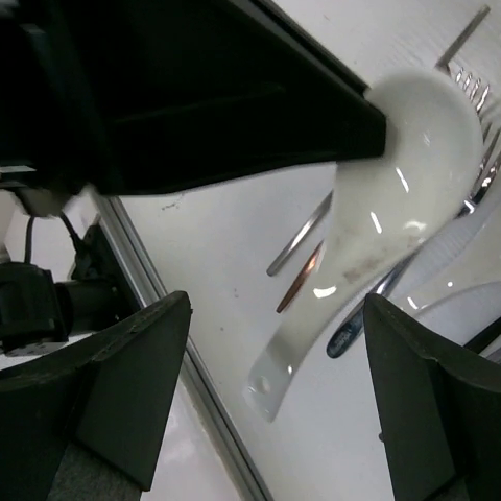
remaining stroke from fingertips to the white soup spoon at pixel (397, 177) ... 1.6 centimetres
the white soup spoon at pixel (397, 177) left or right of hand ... right
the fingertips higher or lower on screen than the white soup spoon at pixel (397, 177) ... lower
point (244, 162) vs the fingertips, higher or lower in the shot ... higher
